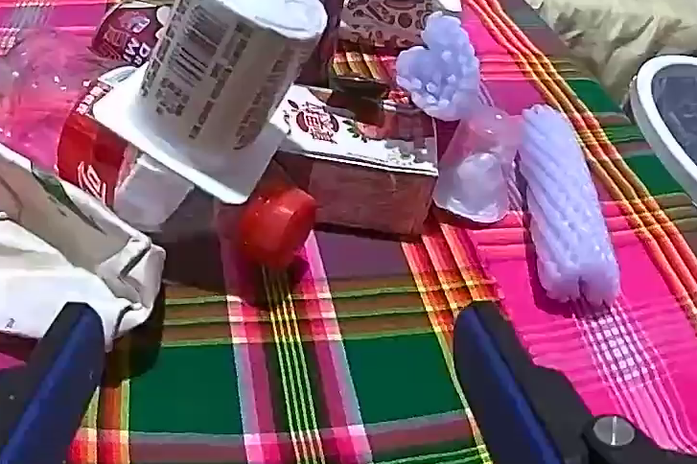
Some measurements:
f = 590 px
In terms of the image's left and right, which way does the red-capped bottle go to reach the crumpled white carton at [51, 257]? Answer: left
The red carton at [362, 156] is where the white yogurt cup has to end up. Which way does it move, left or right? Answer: right
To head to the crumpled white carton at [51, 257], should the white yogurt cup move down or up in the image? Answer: down
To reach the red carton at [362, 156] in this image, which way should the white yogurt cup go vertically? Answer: down
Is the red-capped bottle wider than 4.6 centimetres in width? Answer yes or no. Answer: no
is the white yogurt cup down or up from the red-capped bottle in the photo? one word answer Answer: up
